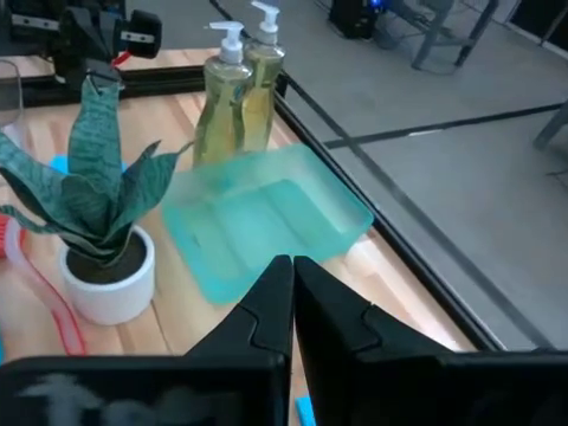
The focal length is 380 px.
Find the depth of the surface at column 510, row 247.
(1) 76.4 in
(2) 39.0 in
1
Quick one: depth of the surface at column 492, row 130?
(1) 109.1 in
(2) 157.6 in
1
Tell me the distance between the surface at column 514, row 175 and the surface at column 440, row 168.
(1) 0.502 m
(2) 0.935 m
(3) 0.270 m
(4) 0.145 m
1
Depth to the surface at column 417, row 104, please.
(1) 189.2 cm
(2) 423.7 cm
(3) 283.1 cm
3
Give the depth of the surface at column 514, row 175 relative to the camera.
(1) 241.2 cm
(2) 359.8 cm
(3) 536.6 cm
1
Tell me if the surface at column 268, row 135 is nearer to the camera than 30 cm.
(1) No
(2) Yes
1
